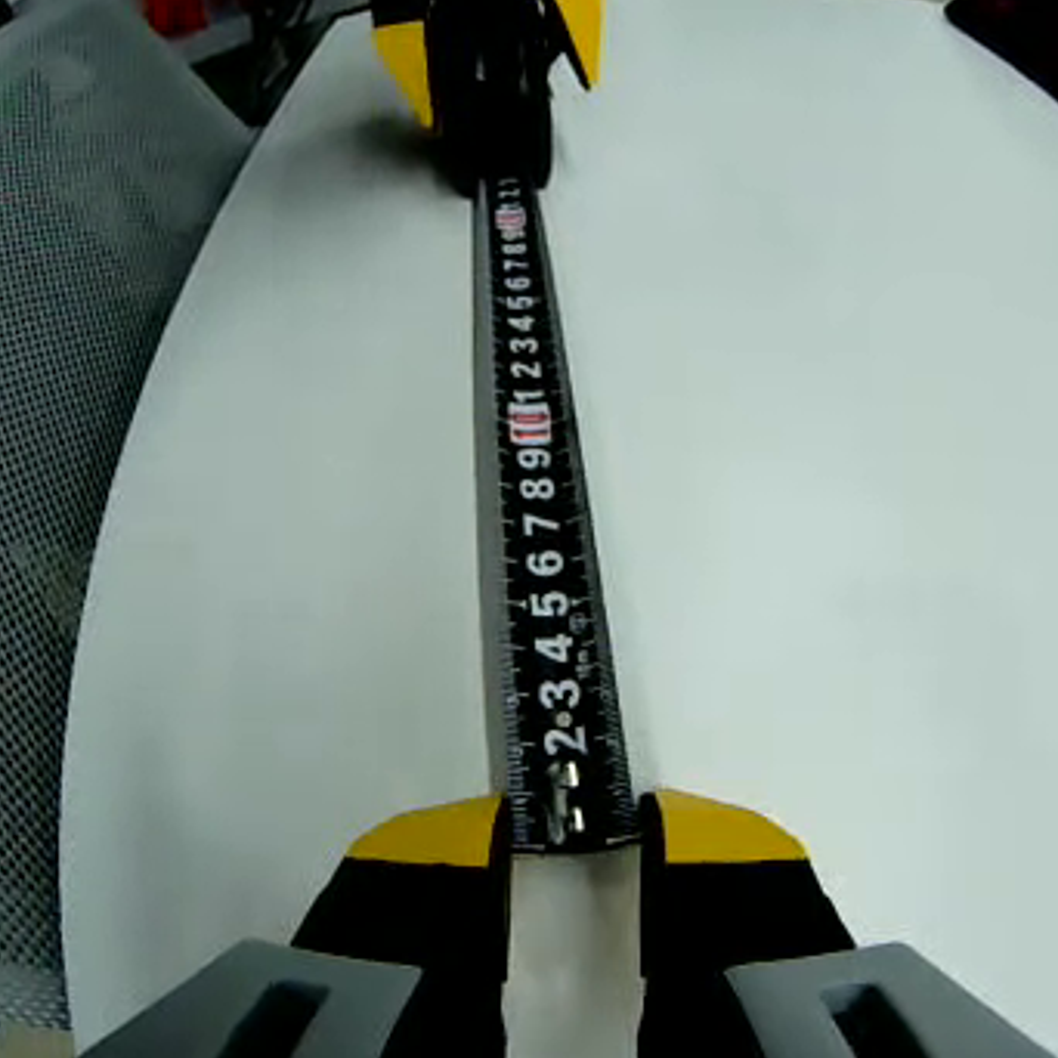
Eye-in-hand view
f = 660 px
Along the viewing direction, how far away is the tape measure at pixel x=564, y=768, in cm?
The depth is 11.6 cm.
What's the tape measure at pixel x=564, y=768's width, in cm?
roughly 2.5 cm
